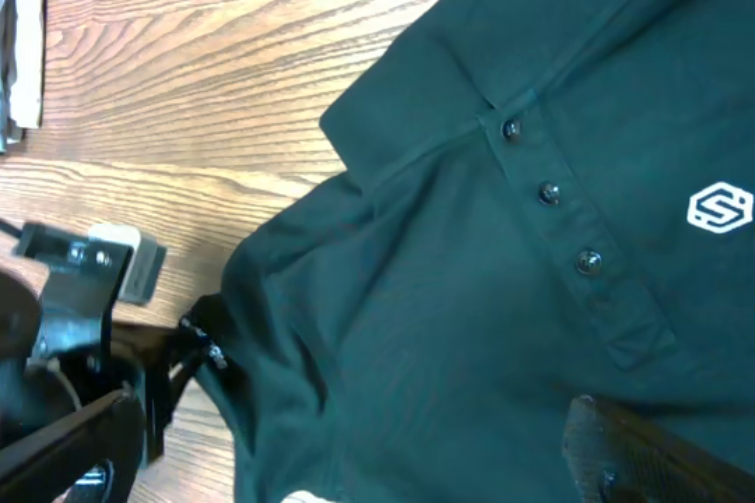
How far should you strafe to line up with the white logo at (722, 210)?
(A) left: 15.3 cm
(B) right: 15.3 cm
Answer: B
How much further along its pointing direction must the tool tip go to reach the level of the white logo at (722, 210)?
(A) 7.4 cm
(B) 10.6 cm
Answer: B
